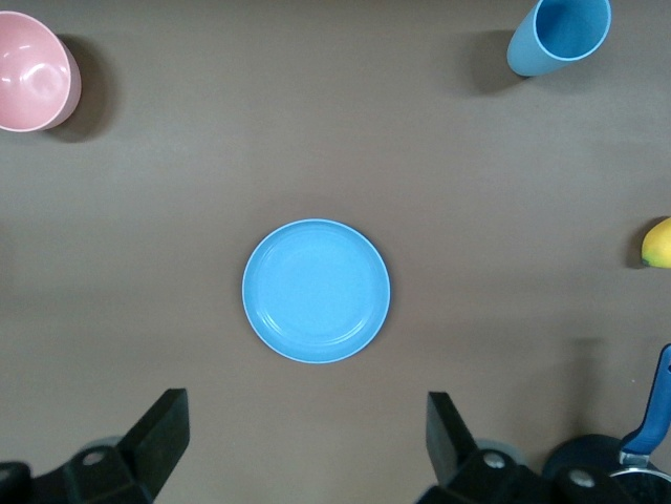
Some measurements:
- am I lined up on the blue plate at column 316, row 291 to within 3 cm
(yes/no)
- no
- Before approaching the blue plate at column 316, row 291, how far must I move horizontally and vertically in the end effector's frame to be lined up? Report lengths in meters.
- 0.016 m left; 0.039 m down
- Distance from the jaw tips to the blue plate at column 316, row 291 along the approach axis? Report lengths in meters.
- about 0.401 m
